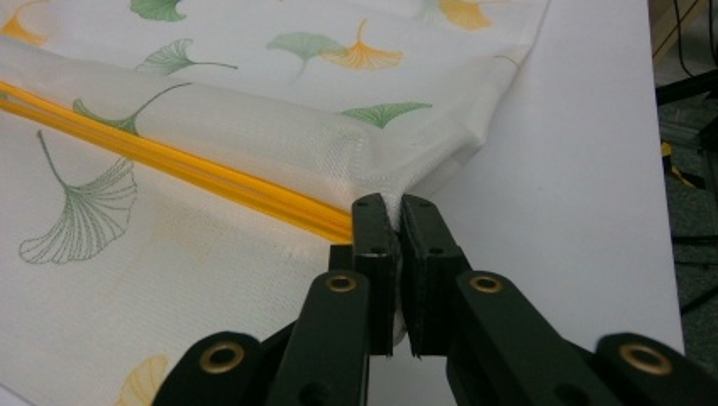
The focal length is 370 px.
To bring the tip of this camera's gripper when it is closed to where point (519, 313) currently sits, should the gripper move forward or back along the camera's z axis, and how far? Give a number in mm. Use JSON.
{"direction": "back", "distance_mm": 51}

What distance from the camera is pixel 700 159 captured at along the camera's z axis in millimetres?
1091

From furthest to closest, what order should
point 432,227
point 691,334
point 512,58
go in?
point 691,334, point 512,58, point 432,227

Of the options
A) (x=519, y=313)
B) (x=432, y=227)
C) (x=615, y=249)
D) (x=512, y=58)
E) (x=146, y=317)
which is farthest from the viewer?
(x=512, y=58)

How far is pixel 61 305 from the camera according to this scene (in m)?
0.151

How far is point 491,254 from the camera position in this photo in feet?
0.531

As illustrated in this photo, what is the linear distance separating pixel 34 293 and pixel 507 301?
0.611 feet

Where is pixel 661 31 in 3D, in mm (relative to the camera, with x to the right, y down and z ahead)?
(1049, -595, 1267)

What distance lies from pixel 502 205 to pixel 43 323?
203mm

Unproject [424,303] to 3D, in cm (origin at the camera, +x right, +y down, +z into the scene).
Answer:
(1.4, 2.1, 7.6)

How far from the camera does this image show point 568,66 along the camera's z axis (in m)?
0.245

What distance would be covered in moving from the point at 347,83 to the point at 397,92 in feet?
0.101

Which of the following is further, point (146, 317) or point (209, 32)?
point (209, 32)

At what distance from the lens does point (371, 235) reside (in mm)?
83

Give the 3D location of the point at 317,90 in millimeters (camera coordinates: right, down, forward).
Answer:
(-25, -68, 223)

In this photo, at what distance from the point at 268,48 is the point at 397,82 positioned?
9.1cm

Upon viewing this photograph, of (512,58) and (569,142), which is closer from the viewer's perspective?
(569,142)

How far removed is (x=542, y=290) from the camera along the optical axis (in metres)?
0.153

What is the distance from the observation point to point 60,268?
0.526 ft

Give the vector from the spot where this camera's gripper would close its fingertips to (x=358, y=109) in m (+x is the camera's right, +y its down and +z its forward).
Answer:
(-0.009, -0.061, 0.102)

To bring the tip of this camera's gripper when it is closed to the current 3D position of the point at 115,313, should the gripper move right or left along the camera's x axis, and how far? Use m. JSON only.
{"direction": "left", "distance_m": 0.102}

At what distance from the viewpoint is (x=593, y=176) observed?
19.0 centimetres

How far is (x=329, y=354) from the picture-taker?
5.4cm

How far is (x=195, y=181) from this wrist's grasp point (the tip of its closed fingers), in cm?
9.6

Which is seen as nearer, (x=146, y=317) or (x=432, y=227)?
(x=432, y=227)

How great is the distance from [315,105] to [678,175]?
126.8cm

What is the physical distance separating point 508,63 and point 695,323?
3.141ft
